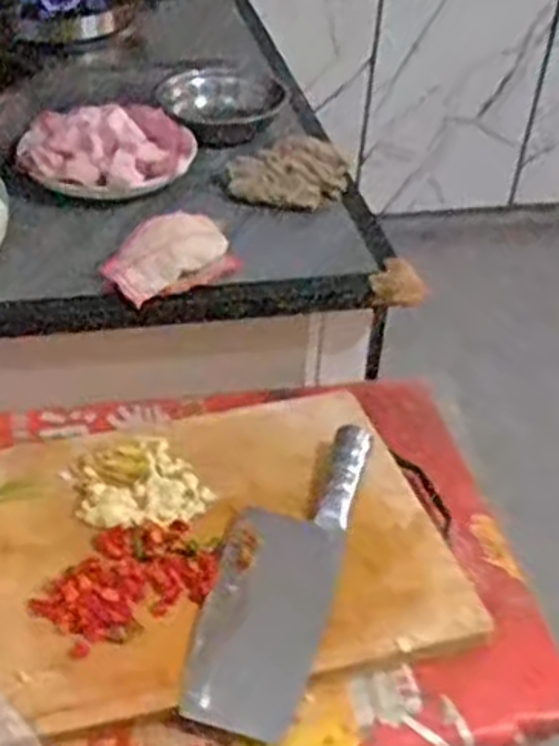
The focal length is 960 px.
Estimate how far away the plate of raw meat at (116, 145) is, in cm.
105.1
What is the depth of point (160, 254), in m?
0.882
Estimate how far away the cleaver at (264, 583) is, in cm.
79.5
